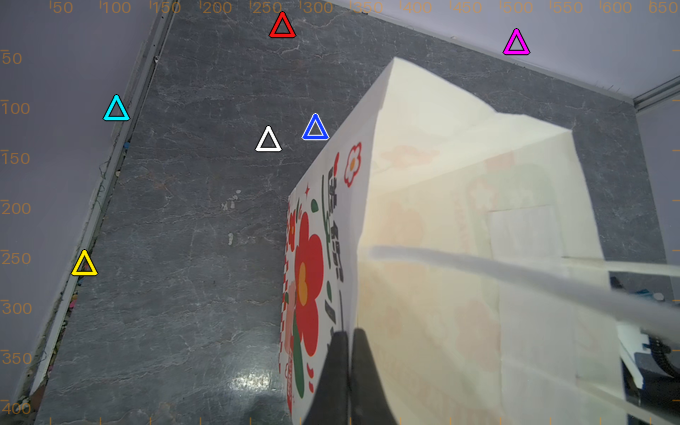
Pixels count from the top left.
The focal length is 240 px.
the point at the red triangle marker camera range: 46 centimetres
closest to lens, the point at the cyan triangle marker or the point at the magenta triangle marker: the point at the cyan triangle marker
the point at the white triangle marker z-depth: 40 centimetres
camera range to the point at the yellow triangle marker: 32 centimetres
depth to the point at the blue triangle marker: 43 centimetres
